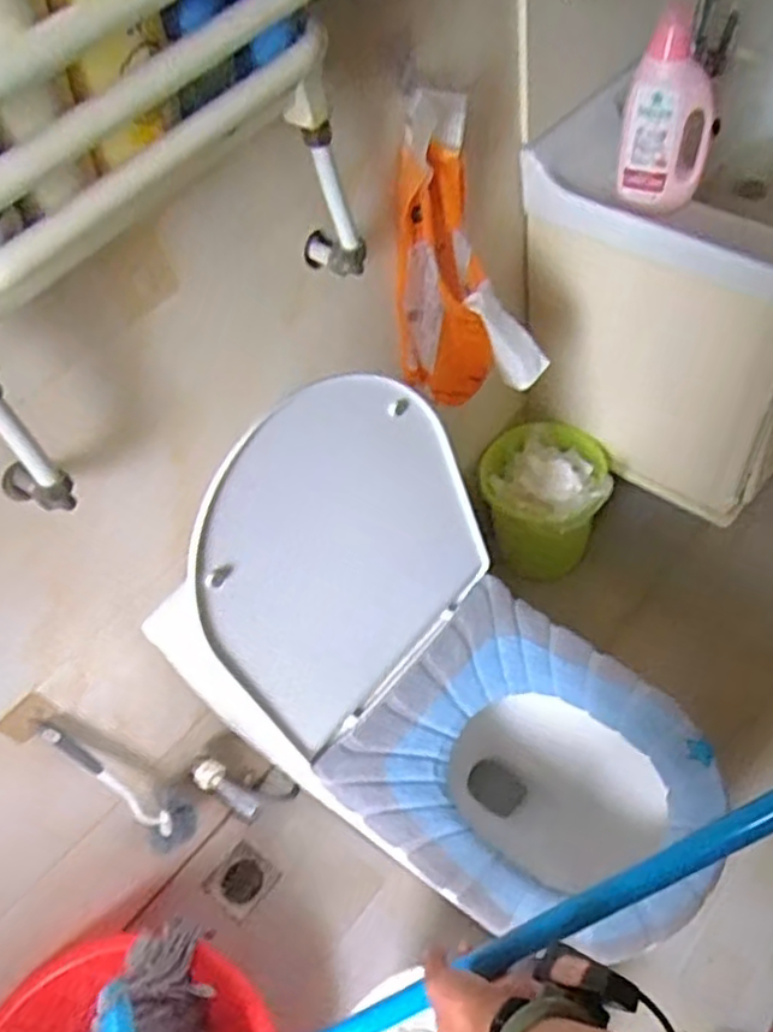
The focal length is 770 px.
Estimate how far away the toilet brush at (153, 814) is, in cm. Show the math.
Edge pixels: (50, 723), (177, 848)
Physical size across the line of sight: about 24.5 cm
Apparent size = sqrt((177 - 50)^2 + (848 - 723)^2) = 178 px
Depth = focal length * physical size / apparent size = 770 * 24.5 / 178 = 106.0 cm
